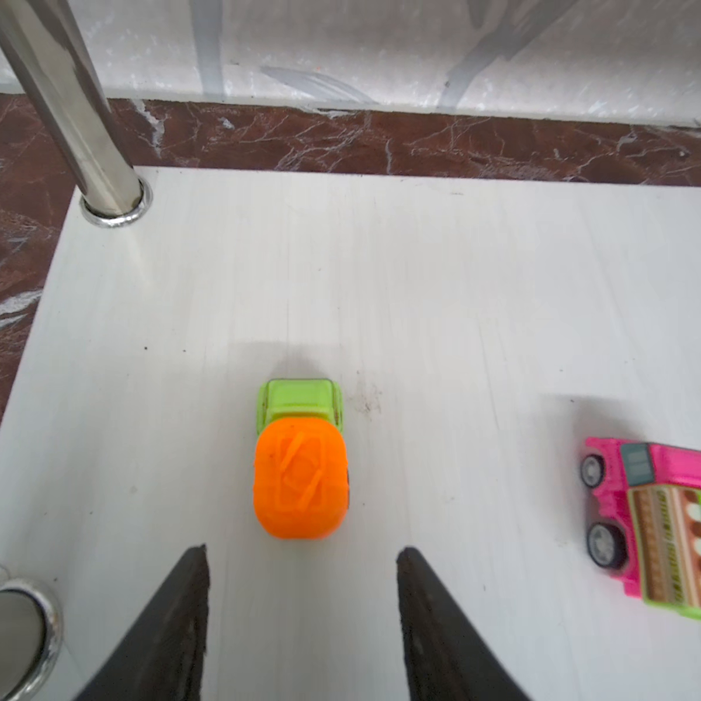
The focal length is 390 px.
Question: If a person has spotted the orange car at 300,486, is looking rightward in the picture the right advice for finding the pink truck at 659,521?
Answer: Yes.

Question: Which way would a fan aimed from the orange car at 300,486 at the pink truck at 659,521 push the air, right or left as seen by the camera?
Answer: Right.

